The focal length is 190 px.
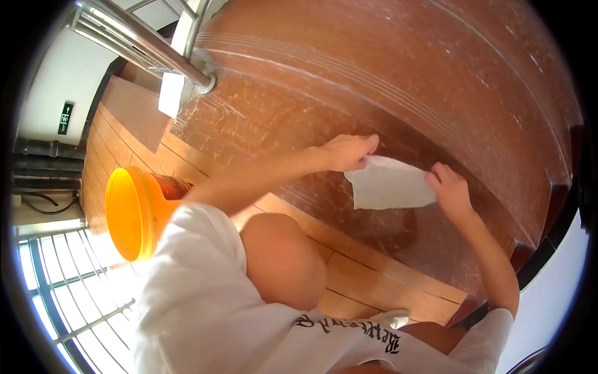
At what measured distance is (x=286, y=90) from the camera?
0.549 metres

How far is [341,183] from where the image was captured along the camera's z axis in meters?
0.532

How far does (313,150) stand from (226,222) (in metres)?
0.219

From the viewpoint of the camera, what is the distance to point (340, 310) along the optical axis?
67.6 centimetres

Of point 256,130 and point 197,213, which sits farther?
point 256,130

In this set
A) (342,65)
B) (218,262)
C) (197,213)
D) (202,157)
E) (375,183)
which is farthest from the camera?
(202,157)

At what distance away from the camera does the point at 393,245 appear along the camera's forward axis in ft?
1.683

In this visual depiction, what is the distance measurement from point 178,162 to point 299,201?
0.671 m

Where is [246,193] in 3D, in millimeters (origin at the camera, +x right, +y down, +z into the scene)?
(-102, 13, 334)

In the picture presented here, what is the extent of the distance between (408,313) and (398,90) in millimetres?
890

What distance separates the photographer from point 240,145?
22.39 inches

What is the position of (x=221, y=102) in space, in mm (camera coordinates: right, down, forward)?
(-286, -295, 583)

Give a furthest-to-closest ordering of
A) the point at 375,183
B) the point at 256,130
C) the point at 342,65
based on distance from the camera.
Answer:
the point at 256,130
the point at 375,183
the point at 342,65

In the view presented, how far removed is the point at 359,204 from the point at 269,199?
395 mm

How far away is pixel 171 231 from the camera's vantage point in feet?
0.637

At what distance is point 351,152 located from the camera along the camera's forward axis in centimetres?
37.8

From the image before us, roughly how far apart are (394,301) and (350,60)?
3.002 feet

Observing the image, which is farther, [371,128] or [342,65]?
[371,128]

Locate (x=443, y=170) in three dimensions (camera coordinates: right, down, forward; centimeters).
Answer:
(30.0, -3.3, 32.5)

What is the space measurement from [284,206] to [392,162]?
1.506 ft

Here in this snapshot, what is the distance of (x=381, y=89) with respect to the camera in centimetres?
37.0

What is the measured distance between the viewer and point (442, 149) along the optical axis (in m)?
0.371

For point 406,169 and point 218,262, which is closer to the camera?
point 218,262
